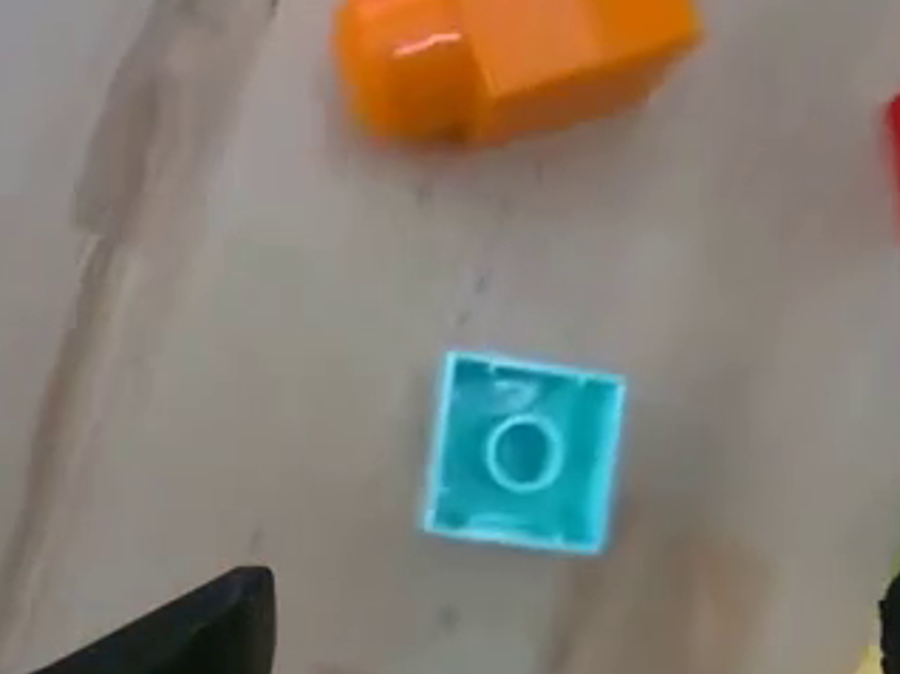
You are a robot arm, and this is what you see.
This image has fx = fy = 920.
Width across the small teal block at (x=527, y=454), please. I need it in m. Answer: About 0.032 m, judging by the image.
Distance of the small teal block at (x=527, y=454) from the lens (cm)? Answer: 16.2 cm from the camera.
